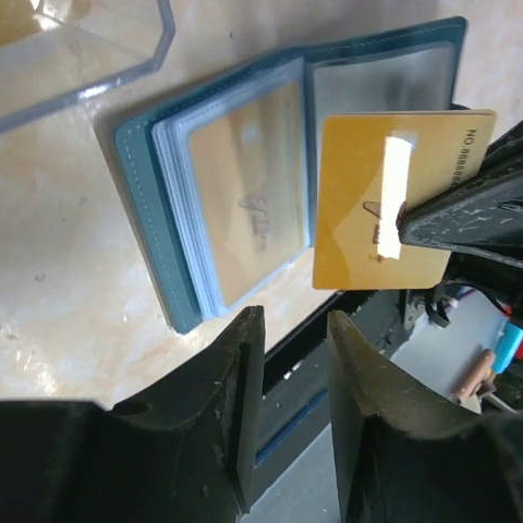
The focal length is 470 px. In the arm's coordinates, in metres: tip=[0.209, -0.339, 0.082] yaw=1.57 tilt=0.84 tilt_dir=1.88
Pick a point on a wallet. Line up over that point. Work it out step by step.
Wallet: at (151, 229)
Spot straight below the gripper: (186, 253)
Gap right in the image: about -0.009 m
Gap up in the image: about 0.012 m
Image right, in the arm's axes = (cos(yaw), sin(yaw)) = (cos(1.57), sin(1.57)) = (0.001, 1.000)
Image up, in the arm's axes = (-sin(yaw), cos(yaw)) = (-1.000, 0.001)
Move = gap right * image right + gap up * image up = -0.009 * (0.001, 1.000) + 0.012 * (-1.000, 0.001) = (-0.012, -0.009) m
Target = tip + move = (0.209, -0.339) + (-0.012, -0.009) = (0.197, -0.348) m
Distance to move = sqrt((-0.012)^2 + (-0.009)^2) = 0.015 m
Lined up before the move (within 0.02 m)? 0.015 < 0.02, so yes
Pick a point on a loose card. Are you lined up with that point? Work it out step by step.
Loose card: at (351, 185)
Spot straight below the gripper: (186, 253)
Gap right in the image: about 0.043 m
Gap up in the image: about 0.028 m
Image right, in the arm's axes = (cos(yaw), sin(yaw)) = (cos(1.57), sin(1.57)) = (0.001, 1.000)
Image up, in the arm's axes = (-sin(yaw), cos(yaw)) = (-1.000, 0.001)
Move = gap right * image right + gap up * image up = 0.043 * (0.001, 1.000) + 0.028 * (-1.000, 0.001) = (-0.028, 0.043) m
Target = tip + move = (0.209, -0.339) + (-0.028, 0.043) = (0.181, -0.296) m
Distance to move = sqrt((-0.028)^2 + 0.043^2) = 0.051 m
Lined up (within 0.02 m)? 0.051 >= 0.02, so no
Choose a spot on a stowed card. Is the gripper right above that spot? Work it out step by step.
Stowed card: at (247, 185)
Spot straight below the gripper: (186, 253)
Gap right in the image: about 0.030 m
Gap up in the image: about 0.018 m
Image right, in the arm's axes = (cos(yaw), sin(yaw)) = (cos(1.57), sin(1.57)) = (0.001, 1.000)
Image up, in the arm's axes = (-sin(yaw), cos(yaw)) = (-1.000, 0.001)
Move = gap right * image right + gap up * image up = 0.030 * (0.001, 1.000) + 0.018 * (-1.000, 0.001) = (-0.018, 0.030) m
Target = tip + move = (0.209, -0.339) + (-0.018, 0.030) = (0.191, -0.309) m
Distance to move = sqrt((-0.018)^2 + 0.030^2) = 0.035 m
Lined up (within 0.02 m)? 0.035 >= 0.02, so no
